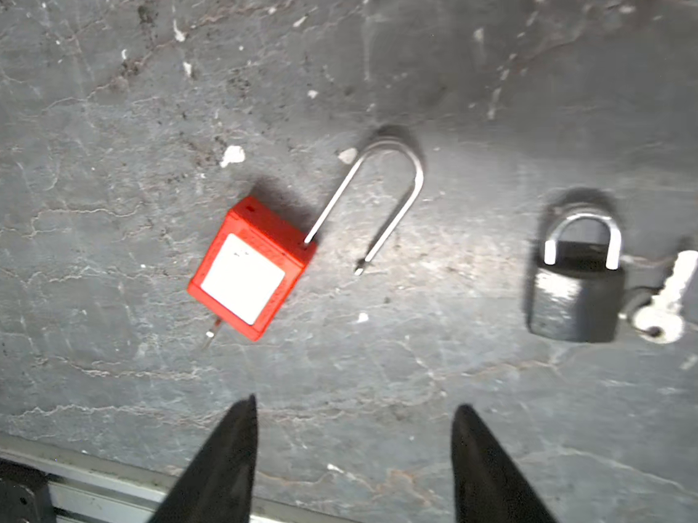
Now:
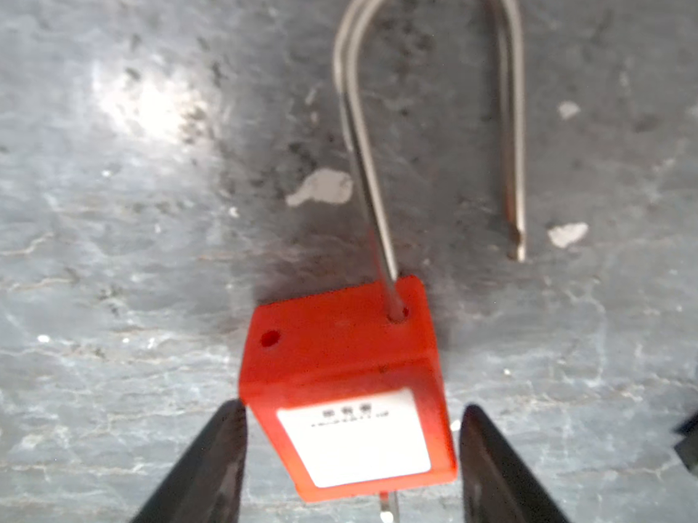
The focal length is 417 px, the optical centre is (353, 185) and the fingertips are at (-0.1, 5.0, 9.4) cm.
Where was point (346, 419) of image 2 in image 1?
[248, 263]
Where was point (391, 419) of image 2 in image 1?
[263, 280]
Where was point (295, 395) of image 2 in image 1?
[246, 232]
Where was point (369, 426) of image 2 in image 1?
[252, 275]
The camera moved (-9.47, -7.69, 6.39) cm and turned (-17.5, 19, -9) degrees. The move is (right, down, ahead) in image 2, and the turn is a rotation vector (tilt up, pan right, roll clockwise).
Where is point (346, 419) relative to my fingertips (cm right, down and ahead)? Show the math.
Same point in image 1: (248, 263)
Lens distortion: small
With the camera's turn undone = (248, 263) rotated by (17.5, -19, 9) degrees = (79, 104)
Shift in y = 104 - 419 = -315 px
Pixels from centre = 104 - 185 = -81 px
Depth = (focal length * move down - pixels from centre * move ahead) / shift = (417 * (-7.69) - (-81) * 6.39) / (-315) = (-3206.73 - (-517.59)) / (-315) = -2689.14 / (-315) = 8.5 cm
Right of the camera ≈ -0.1 cm
Down from the camera ≈ 4.5 cm
From the fingertips = (right, down, depth) - fingertips = (-0.1, 4.5, 8.5) - (-0.1, 5.0, 9.4) = (0.0, -0.5, -0.9) cm
Would the fingertips close on that exact spot? yes
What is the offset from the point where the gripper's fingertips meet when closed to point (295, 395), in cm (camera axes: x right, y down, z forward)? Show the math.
Same point in image 1: (246, 232)
Lens distortion: small
With the camera's turn undone = (246, 232) rotated by (17.5, -19, 9) degrees = (77, 67)
Shift in y = 67 - 395 = -328 px
Pixels from centre = 67 - 185 = -118 px
Depth = (focal length * move down - pixels from centre * move ahead) / shift = (417 * (-7.69) - (-118) * 6.39) / (-328) = (-3206.73 - (-754.02)) / (-328) = -2452.71 / (-328) = 7.5 cm
Right of the camera ≈ -1.0 cm
Down from the camera ≈ 3.5 cm
From the fingertips = (right, down, depth) - fingertips = (-1.0, 3.5, 7.5) - (-0.1, 5.0, 9.4) = (-0.9, -1.5, -1.9) cm
Would the fingertips close on that exact spot? no
